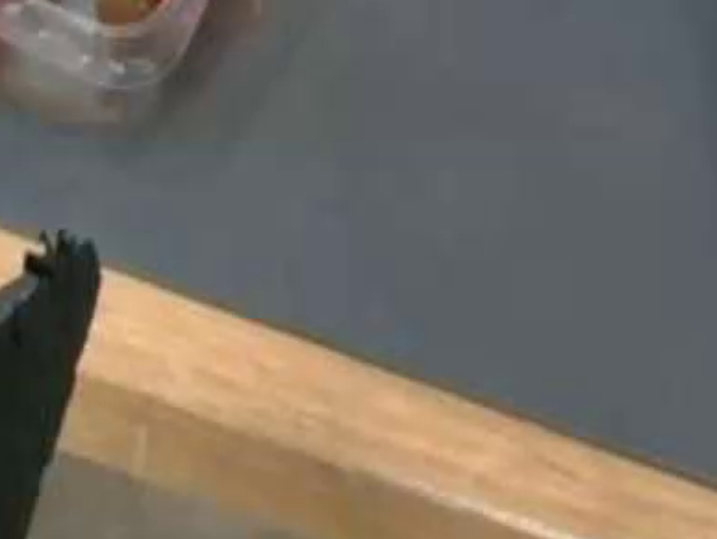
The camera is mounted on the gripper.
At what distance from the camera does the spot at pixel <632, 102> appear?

31.2cm.

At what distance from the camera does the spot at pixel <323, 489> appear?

20.0cm.

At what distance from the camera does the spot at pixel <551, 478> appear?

20.0cm.

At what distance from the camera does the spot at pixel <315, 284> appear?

22.7cm.

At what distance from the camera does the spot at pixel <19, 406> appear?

9.9cm.

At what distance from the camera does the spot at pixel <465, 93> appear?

29.8cm.

